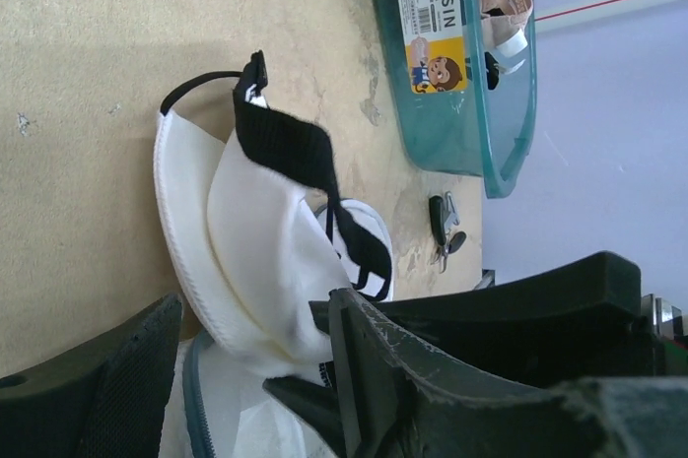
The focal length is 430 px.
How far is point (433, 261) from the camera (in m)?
0.484
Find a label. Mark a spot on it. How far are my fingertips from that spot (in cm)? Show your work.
Where the fingertips would meet: pixel (261, 297), depth ≈ 14.8 cm
Label: pixel (424, 41), depth ≈ 33.3 cm
Forward = object depth − fingertip depth = 33.3 − 14.8 = 18.5 cm
Right of the fingertips ≈ 11.9 cm
Down from the fingertips ≈ -17.0 cm
Straight-line distance = √(forward² + right² + down²) = √(18.5² + 11.9² + (-17.0)²) = 27.8 cm
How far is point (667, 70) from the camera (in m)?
0.519
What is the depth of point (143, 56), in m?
0.187
